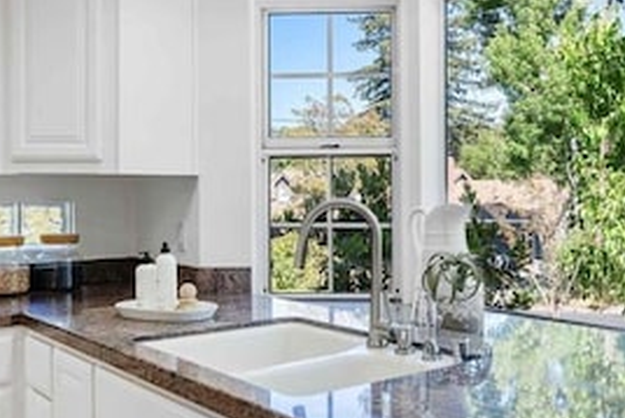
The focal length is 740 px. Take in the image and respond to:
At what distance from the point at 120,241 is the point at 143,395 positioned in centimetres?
163

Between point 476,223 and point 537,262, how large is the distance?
0.26 meters

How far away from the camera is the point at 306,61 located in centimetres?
291

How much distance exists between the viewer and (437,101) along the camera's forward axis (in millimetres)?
2641

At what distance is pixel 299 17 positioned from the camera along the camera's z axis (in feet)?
9.57

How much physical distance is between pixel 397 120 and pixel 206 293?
99 cm

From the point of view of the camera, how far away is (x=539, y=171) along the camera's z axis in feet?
7.53

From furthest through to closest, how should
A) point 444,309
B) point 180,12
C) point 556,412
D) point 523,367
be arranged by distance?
point 180,12
point 444,309
point 523,367
point 556,412

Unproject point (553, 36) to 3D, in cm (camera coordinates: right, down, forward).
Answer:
(77, -55, 226)

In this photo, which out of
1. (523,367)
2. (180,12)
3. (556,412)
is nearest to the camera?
(556,412)

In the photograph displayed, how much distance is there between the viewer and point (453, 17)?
262cm

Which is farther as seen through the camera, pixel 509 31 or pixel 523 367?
pixel 509 31

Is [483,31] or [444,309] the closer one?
[444,309]

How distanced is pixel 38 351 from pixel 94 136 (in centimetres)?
80

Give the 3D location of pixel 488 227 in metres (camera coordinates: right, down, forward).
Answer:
(0.60, 0.06, 2.44)

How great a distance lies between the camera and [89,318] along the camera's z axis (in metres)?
2.40

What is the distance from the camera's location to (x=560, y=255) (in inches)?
88.4

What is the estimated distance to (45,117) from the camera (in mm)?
2810

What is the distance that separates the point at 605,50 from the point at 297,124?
4.07ft

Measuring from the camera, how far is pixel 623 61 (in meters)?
2.05

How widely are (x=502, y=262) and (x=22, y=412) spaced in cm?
163

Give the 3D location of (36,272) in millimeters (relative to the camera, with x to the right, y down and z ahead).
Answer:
(-1058, 242, 3040)
